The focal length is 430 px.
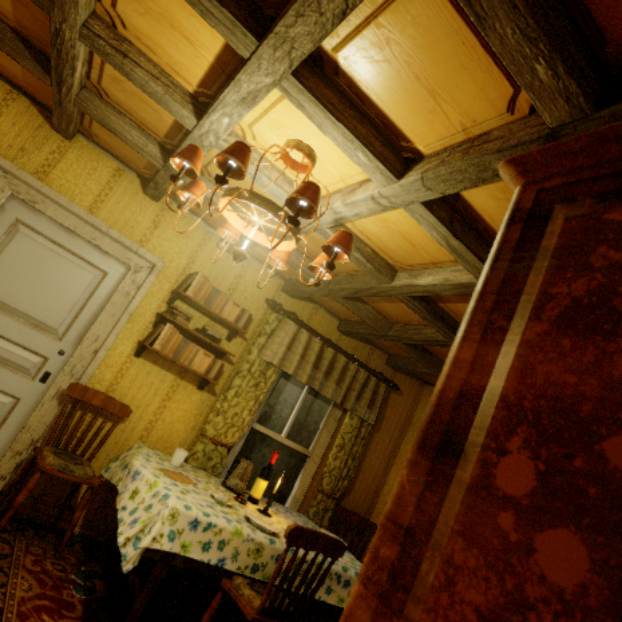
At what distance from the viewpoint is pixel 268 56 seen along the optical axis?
166 centimetres

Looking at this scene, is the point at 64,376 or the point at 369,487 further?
the point at 369,487

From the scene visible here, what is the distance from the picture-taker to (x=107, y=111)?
2877 millimetres

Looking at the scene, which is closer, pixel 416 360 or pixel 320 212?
pixel 320 212

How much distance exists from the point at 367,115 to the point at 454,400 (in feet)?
5.24

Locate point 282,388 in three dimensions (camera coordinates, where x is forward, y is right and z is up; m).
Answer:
(4.71, -0.32, -0.84)

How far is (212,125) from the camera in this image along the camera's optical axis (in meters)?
2.29

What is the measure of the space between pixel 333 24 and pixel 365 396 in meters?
4.09

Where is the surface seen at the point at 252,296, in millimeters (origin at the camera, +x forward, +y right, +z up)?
(4435, -621, 160)

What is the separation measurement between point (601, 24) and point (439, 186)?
794 millimetres

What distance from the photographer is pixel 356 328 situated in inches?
185

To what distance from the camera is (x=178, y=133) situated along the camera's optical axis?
2.80 meters

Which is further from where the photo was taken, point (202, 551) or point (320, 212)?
point (202, 551)

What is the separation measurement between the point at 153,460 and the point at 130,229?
200cm

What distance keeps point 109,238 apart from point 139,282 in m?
0.47

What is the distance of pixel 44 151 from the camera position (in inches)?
135

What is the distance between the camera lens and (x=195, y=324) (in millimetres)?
4136

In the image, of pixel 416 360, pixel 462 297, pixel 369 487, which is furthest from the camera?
pixel 369 487

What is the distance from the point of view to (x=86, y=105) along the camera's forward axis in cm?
281

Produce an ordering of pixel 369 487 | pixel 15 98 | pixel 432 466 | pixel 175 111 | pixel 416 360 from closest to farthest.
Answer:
pixel 432 466 < pixel 175 111 < pixel 15 98 < pixel 416 360 < pixel 369 487

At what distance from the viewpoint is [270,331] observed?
4359mm

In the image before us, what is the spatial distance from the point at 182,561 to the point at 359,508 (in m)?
2.09

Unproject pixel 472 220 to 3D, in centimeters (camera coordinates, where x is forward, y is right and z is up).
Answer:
(221, 83, 47)
